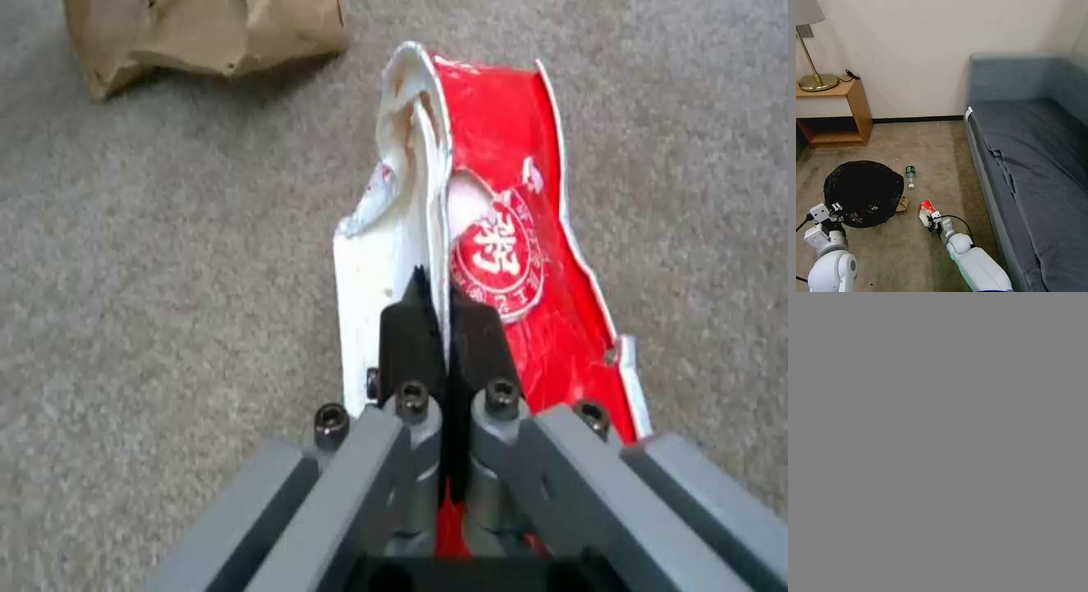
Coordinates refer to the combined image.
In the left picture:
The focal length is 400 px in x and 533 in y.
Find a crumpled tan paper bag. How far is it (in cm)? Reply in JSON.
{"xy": [197, 34], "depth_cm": 20.4}
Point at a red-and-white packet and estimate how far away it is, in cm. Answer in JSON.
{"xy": [501, 239], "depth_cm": 14.6}
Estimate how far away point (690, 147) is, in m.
0.191
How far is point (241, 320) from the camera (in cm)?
16.5
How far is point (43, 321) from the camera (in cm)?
17.1
